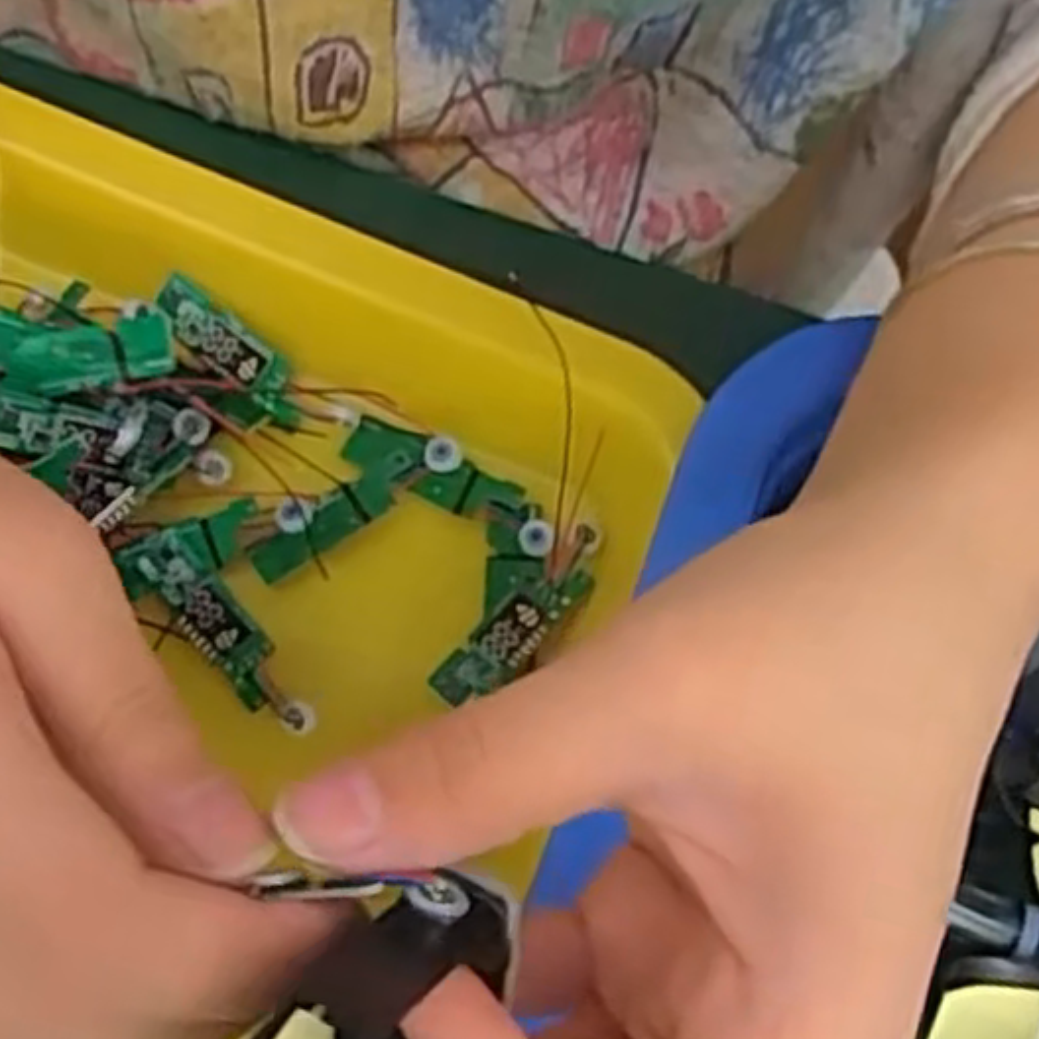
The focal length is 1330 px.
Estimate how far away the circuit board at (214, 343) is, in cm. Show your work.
Edge pixels: (157, 294), (280, 394)
True size ≈ 3.6 cm
Apparent size = √((280 − 157)² + (394 − 294)²) = 159 px
Depth = focal length × true size / apparent size = 1330 × 3.6 / 159 = 30.1 cm
